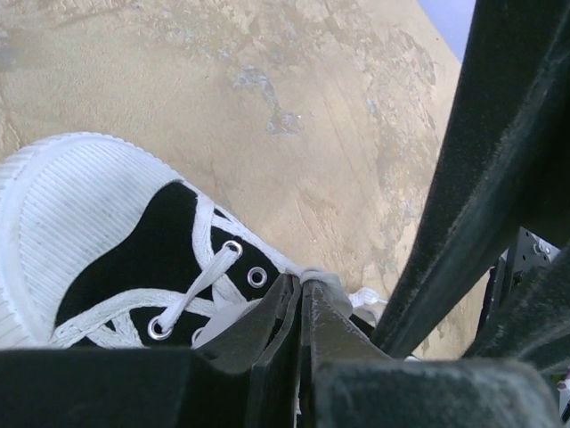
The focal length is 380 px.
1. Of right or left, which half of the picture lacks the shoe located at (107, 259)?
right
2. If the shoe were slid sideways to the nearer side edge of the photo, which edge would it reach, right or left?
left
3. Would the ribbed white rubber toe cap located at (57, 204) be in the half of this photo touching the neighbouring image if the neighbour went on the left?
yes
